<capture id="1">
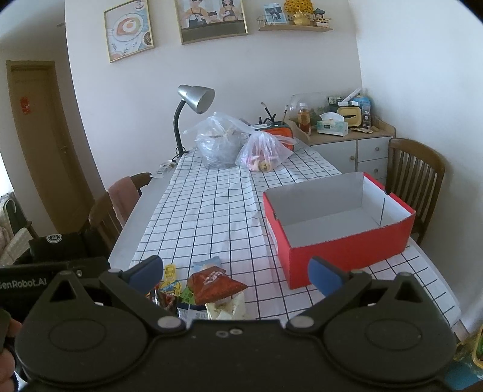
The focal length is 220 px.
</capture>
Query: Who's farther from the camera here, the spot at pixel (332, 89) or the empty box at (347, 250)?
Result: The spot at pixel (332, 89)
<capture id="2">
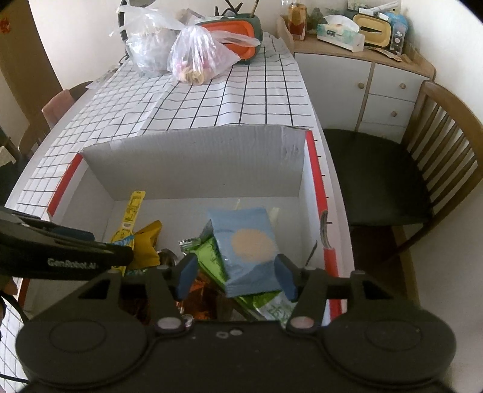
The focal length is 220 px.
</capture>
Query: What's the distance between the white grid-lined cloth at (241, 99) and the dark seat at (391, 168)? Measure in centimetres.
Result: 62.3 cm
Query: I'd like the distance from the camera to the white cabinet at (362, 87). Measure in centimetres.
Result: 63.2 cm
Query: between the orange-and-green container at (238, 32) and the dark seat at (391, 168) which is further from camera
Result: The dark seat
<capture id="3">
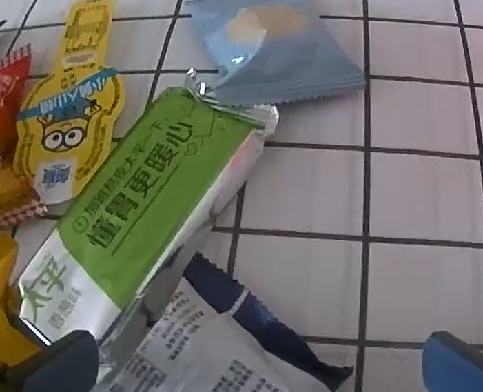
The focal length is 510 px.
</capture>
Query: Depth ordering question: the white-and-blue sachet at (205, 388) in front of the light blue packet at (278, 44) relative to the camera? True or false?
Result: True
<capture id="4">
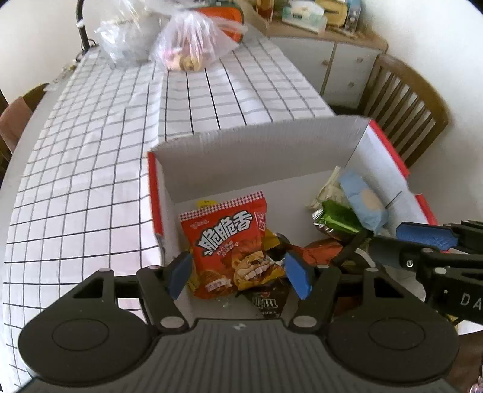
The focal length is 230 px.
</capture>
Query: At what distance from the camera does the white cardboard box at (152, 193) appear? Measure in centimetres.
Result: 19.0 cm
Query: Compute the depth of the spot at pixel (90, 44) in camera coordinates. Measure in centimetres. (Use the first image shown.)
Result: 87.3 cm
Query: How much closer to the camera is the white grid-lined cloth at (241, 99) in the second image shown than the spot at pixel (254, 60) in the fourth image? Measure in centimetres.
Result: 8.5 cm
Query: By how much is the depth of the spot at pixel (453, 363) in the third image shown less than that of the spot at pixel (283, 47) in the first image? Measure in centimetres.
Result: 96.3 cm
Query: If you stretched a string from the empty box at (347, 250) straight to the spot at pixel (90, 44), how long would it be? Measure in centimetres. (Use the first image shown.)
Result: 160.7 cm
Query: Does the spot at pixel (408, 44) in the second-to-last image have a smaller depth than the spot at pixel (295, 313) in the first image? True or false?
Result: True
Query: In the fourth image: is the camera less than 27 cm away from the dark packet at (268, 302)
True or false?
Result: True
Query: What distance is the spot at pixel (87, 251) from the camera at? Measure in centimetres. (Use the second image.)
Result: 11.2 cm
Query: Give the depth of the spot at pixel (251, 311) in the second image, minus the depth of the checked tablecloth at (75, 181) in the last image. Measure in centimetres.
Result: -15.2 cm
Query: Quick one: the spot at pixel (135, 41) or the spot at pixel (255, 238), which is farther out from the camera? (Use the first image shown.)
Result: The spot at pixel (135, 41)
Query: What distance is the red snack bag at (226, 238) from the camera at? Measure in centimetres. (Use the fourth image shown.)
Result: 23.2 cm
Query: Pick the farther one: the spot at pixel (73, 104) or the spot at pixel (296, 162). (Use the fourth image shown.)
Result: The spot at pixel (73, 104)
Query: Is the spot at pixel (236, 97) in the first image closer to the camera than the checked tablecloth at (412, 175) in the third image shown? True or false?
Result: False
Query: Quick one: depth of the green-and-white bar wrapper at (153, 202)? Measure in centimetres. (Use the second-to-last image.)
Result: 17.6 cm
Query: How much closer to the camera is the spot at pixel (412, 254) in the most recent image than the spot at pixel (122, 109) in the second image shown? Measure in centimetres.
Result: 38.9 cm
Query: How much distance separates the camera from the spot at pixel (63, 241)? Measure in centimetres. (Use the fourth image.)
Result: 26.3 cm
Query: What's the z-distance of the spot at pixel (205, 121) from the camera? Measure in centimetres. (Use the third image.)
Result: 19.0 cm
